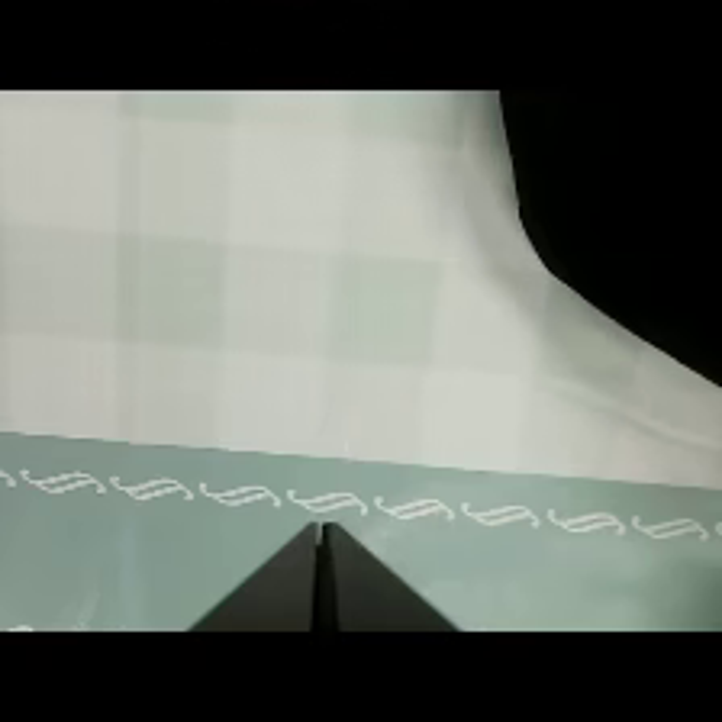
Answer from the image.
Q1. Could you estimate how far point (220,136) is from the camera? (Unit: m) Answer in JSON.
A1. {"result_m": 0.273}

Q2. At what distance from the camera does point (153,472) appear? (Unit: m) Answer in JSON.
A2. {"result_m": 0.312}

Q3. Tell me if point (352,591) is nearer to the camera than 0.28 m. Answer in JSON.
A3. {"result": true}

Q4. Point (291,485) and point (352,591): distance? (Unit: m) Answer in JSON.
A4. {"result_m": 0.166}

